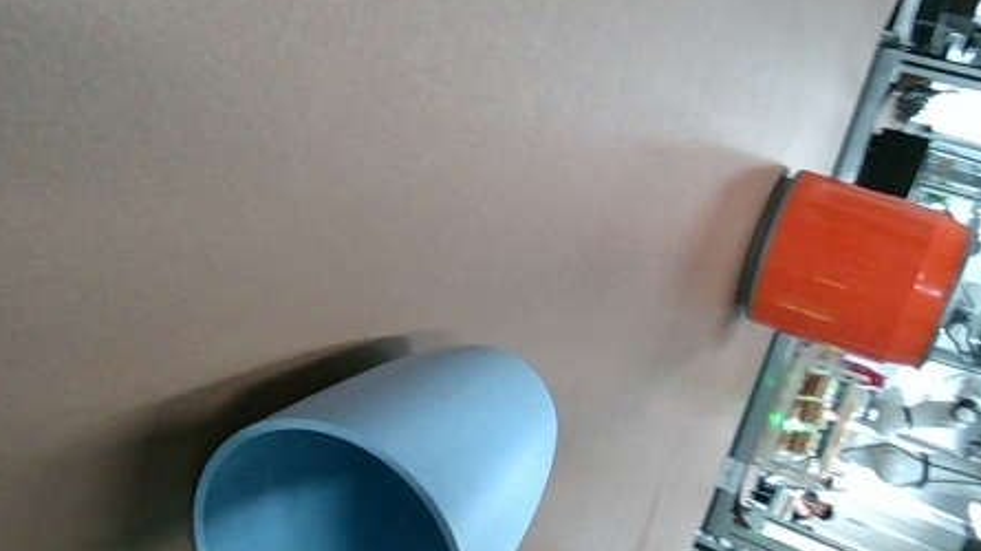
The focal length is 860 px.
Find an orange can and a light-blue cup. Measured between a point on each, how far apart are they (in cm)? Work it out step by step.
Orange can: pixel (854, 269), depth ≈ 86.8 cm
Light-blue cup: pixel (369, 512), depth ≈ 27.2 cm
Gap in the image plane ≈ 40.5 cm
Depth gap = 86.8 - 27.2 = 59.6 cm
Distance = √(gap in the image plane² + depth gap²) = √(40.5² + 59.6²) = 72.1 cm
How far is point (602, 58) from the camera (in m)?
0.364
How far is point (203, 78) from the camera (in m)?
0.177
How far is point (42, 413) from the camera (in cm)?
16.9
